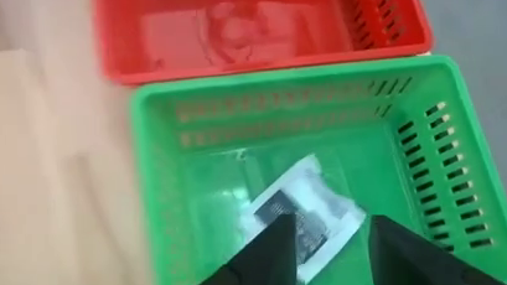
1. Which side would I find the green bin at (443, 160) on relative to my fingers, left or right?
Right
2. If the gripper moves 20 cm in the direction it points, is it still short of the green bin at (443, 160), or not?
No
